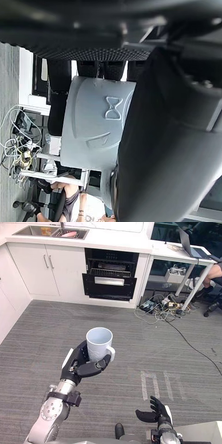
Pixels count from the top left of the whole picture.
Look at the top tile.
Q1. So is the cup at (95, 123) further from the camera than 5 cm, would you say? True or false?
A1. true

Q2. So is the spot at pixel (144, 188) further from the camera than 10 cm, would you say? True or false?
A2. false

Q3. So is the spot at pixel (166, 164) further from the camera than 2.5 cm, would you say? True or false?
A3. true

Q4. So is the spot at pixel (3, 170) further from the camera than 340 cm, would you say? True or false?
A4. false

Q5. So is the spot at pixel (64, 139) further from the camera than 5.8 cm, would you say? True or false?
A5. true

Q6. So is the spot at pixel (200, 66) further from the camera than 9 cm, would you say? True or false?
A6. false

